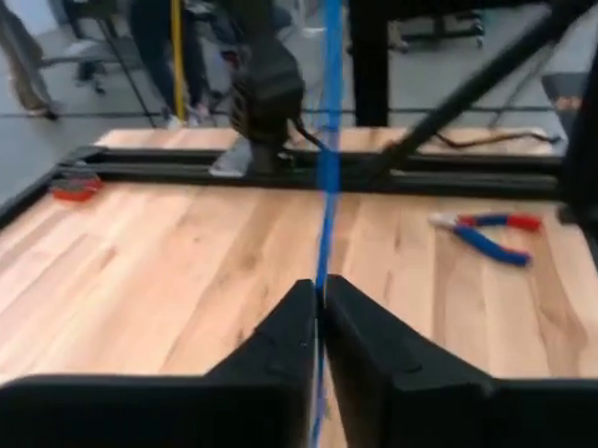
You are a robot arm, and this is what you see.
[request] Range to point (308, 237)? Answer in a sentence.
[reply] Point (308, 237) is at a depth of 17.9 inches.
[request] How far is point (543, 299) to point (112, 44)? Answer in a sentence.
[reply] The vector from point (543, 299) to point (112, 44) has a length of 131.7 inches.
[request] By what amount is point (365, 34) deeper than point (390, 303)? Answer in a sentence.
[reply] The range offset of point (365, 34) beyond point (390, 303) is 17.0 inches.
[request] Distance from point (594, 306) to point (365, 34)? Answer in a sentence.
[reply] The straight-line distance between point (365, 34) and point (594, 306) is 25.5 inches.
[request] Checking: how far is point (594, 306) from my camera right now? Answer in a sentence.
[reply] From where the picture was taken, point (594, 306) is about 13.4 inches away.
[request] So is point (112, 44) further from the camera than 69 inches, would you say? (yes/no)
[reply] yes
[request] Need depth of point (543, 299) from the camera. Answer in a sentence.
[reply] The depth at point (543, 299) is 13.9 inches.
